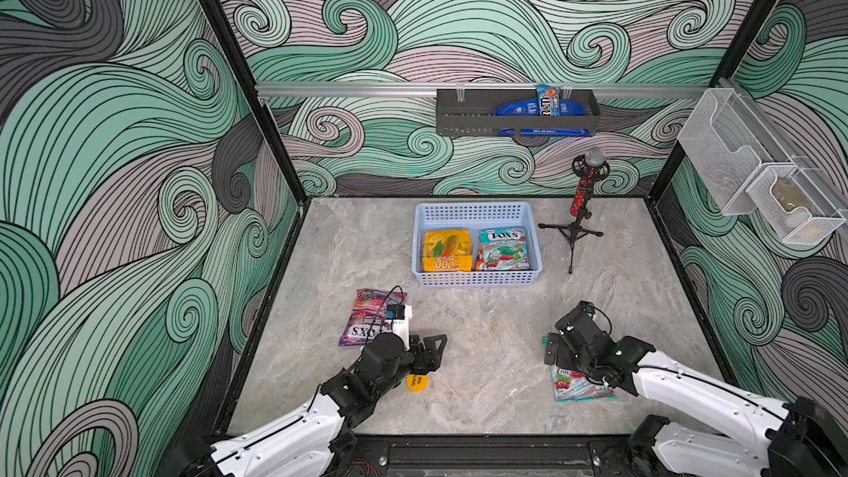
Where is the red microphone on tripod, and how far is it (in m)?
(593, 164), 0.961 m
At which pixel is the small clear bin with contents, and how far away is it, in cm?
(795, 210), 65.2 cm
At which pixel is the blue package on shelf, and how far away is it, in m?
(516, 107), 0.950 m
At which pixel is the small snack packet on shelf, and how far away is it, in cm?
(549, 95), 92.9 cm
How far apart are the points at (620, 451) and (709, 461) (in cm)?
24.0
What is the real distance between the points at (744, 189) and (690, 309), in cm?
36.9
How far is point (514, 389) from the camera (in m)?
0.846
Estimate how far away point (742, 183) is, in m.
0.756
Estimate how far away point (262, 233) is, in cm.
104.9
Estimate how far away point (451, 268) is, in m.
0.988
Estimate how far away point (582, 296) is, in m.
0.998
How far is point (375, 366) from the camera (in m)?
0.617
